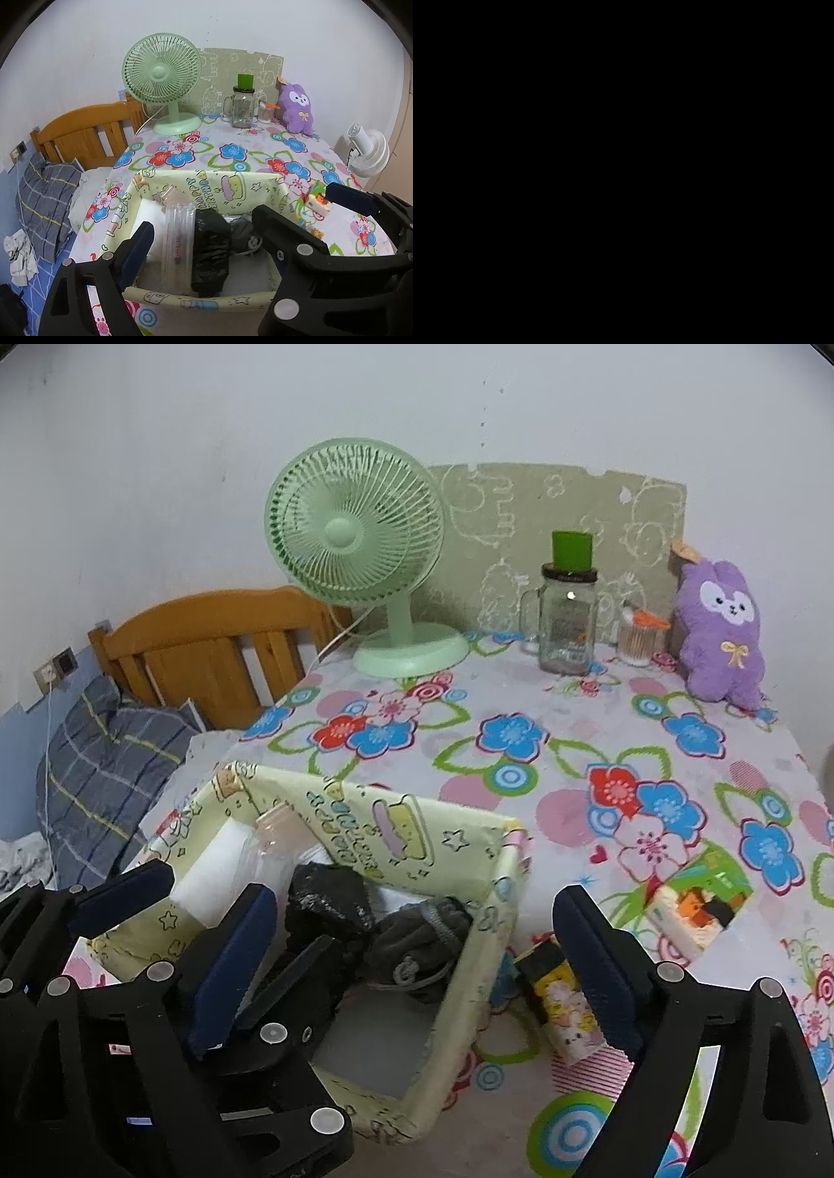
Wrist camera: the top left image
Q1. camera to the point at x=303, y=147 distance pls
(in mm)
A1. 436 millimeters

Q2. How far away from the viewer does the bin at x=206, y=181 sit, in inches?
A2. 8.0 inches

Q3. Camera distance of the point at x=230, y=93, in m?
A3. 0.563 meters

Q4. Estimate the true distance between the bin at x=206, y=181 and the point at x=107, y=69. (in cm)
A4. 67.6 centimeters

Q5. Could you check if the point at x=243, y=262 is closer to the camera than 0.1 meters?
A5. no

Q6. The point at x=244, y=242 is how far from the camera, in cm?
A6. 18.4 centimeters

